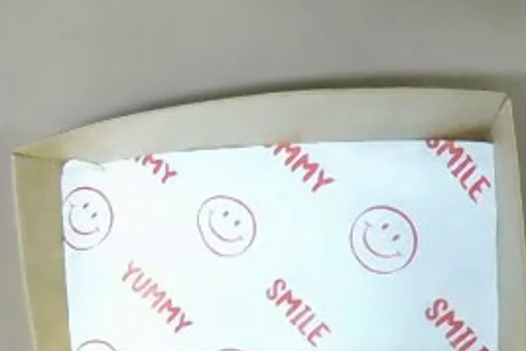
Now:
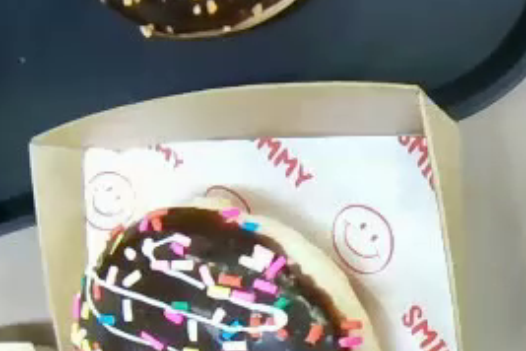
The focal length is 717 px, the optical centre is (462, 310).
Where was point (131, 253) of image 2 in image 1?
moved
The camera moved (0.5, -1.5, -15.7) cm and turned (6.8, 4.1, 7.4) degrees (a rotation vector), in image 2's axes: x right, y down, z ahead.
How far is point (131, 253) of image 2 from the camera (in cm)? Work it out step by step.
In image 1: it moved, so can't triangulate
Depth by eye ~ 16.6 cm
